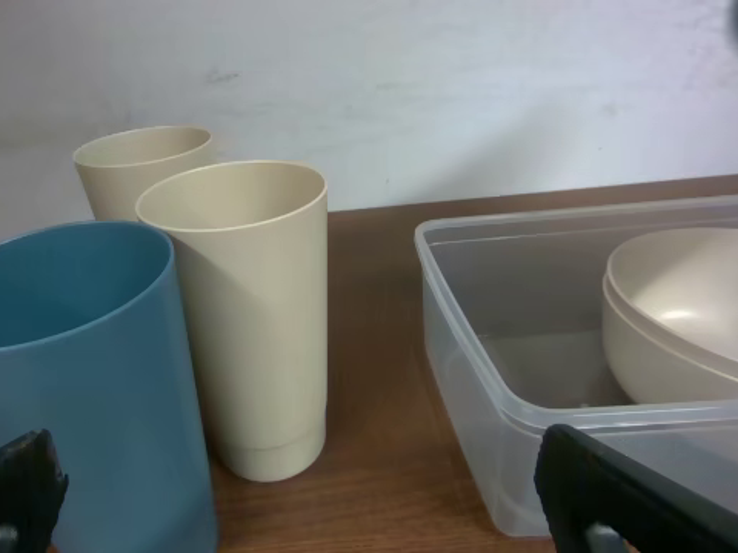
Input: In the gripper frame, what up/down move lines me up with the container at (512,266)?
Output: It's 0.079 metres down.
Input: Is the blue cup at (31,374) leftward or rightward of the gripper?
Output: I'd say left.
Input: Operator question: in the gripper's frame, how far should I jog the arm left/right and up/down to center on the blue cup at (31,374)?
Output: Shift 0.088 metres left and 0.026 metres down.
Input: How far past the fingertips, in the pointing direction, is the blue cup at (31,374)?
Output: Around 0.059 metres forward.
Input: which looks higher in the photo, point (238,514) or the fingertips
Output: The fingertips are higher in the photo.
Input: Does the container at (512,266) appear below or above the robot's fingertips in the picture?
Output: In the picture, the container at (512,266) is above the robot's fingertips.
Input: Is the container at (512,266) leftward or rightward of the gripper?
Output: From what I can see, right.
